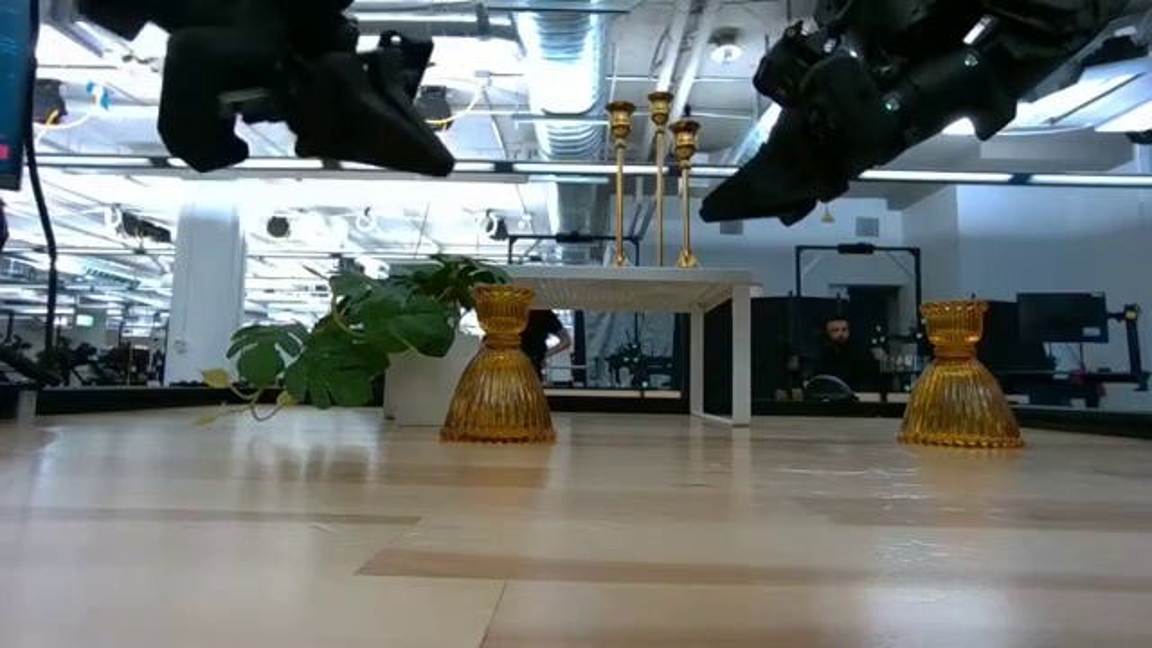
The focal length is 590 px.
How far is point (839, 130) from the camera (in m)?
0.361
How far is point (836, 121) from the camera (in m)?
0.349
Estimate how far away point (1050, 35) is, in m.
0.375
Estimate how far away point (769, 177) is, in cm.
39.9
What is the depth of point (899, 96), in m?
0.389
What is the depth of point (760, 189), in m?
0.399
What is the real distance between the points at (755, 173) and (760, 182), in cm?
0.7
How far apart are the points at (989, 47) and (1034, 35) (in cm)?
2.8
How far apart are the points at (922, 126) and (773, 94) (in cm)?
10.5
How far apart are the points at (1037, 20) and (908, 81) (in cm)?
8.1
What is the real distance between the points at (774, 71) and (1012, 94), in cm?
15.4
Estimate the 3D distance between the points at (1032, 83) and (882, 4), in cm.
12.1
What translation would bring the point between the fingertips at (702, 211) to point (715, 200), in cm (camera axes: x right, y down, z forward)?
0.5, -0.4, -1.7
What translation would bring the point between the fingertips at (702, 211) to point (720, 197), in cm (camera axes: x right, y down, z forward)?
0.9, -0.7, -1.8
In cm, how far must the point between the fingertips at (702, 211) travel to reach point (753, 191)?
3.9
